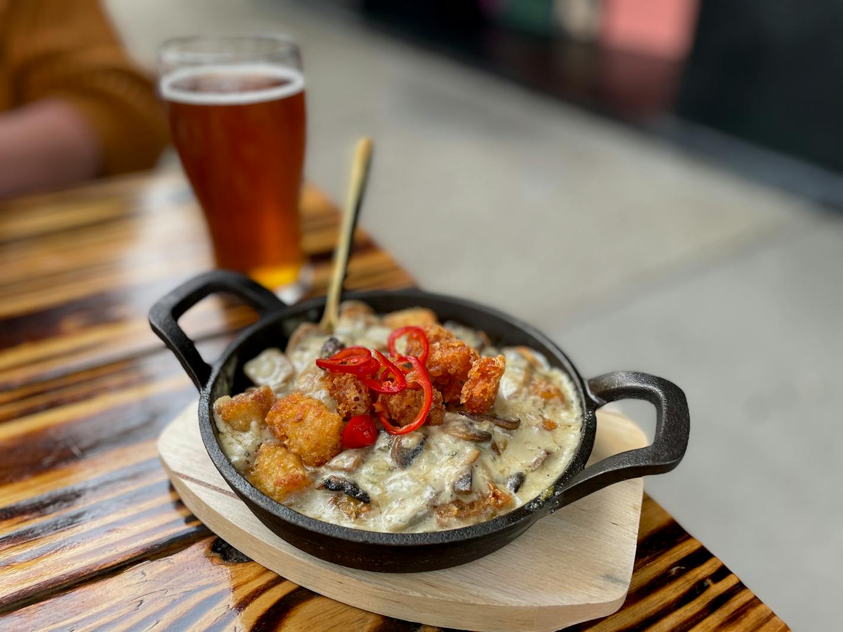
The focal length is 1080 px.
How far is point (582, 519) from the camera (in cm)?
47.2
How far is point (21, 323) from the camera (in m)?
0.64
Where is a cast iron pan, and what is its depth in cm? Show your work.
Pixel: (440, 540)
Edge pixels: (153, 329), (672, 468)
Span in pixels = sqrt((672 - 153)^2 + (468 - 329)^2) = 537 px
Actual span: about 22.5 cm
Depth = focal length * actual span / span in pixels = 1080 * 22.5 / 537 = 45.3 cm
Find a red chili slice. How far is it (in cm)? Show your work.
Pixel: (425, 403)
Edge pixels: (402, 434), (423, 365)
Span in pixels = sqrt((423 - 402)^2 + (434 - 365)^2) = 72 px
Actual span: about 3.2 cm
Depth = focal length * actual span / span in pixels = 1080 * 3.2 / 72 = 48.0 cm
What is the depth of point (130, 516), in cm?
49.7
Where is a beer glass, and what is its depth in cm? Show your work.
Pixel: (241, 145)
Edge pixels: (219, 37), (272, 286)
Span in pixels = sqrt((272 - 219)^2 + (286 - 37)^2) = 255 px
Actual span: about 14.6 cm
Depth = focal length * actual span / span in pixels = 1080 * 14.6 / 255 = 61.8 cm
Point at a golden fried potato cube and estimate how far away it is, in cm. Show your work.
Pixel: (307, 428)
Edge pixels: (274, 403), (339, 452)
Span in pixels = sqrt((339 - 274)^2 + (452 - 403)^2) = 81 px
Actual span: about 3.5 cm
Depth = focal length * actual span / span in pixels = 1080 * 3.5 / 81 = 46.7 cm
